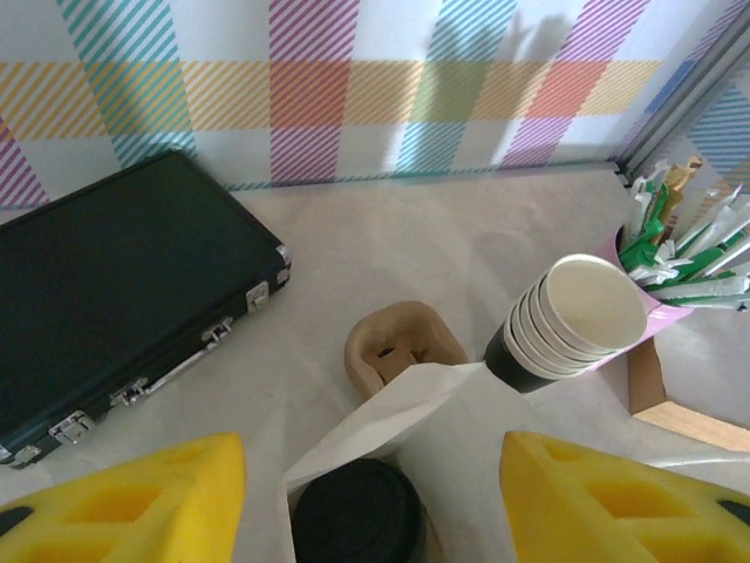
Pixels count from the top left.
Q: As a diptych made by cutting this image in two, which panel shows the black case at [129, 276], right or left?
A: Left
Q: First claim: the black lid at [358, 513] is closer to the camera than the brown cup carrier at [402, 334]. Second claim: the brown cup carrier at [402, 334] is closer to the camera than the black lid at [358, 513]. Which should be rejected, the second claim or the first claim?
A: The second claim
